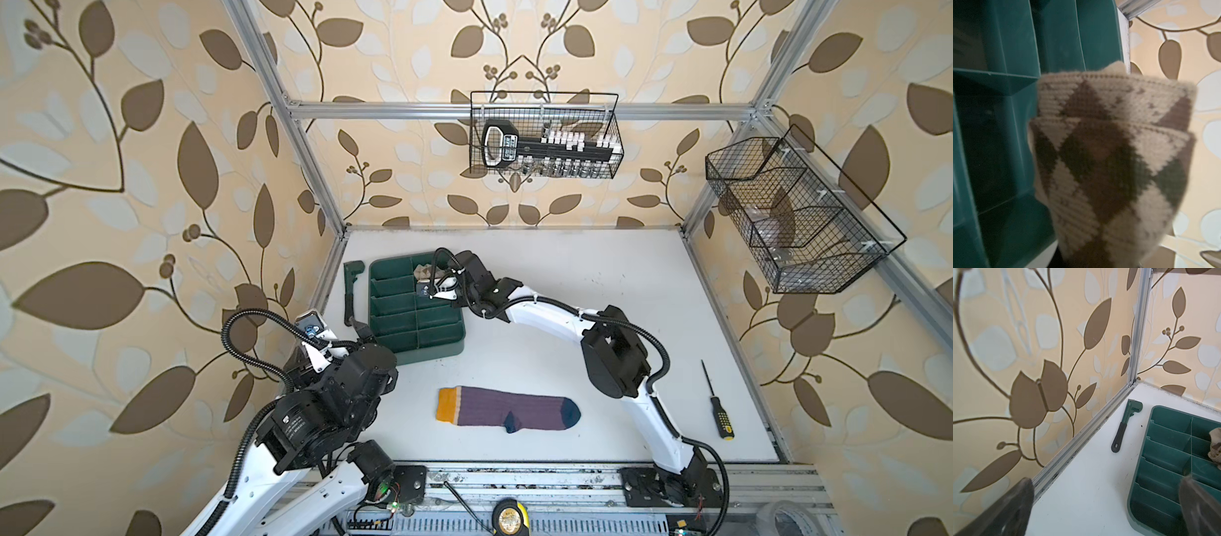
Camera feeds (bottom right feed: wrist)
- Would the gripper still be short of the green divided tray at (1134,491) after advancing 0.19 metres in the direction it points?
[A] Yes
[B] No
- B
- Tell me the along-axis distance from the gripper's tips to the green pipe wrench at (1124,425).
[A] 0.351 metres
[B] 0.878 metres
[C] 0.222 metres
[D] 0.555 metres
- A
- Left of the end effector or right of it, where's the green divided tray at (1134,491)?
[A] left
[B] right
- B
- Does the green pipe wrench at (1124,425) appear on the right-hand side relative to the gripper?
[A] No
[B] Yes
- B
